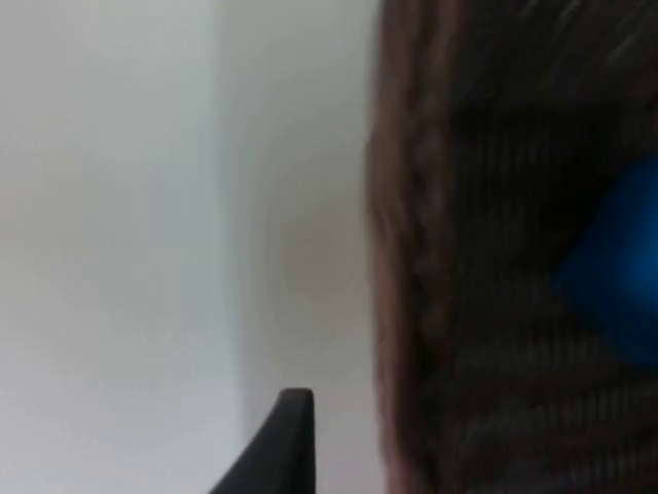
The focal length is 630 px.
Measured from the camera, the surface at 56,376 is 18.2 centimeters away.
The surface at 617,127 has a depth from the camera of 21.8 centimeters.
The estimated distance from the surface at 247,39 to the surface at 287,147 is 3.4 centimeters.
In camera coordinates, the surface at 296,359 has a depth of 20.4 centimeters.
The surface at 589,274 appears at a camera distance of 20.7 centimeters.
A straight line from the surface at 617,127 to the surface at 589,274 would be 5.3 centimeters long.
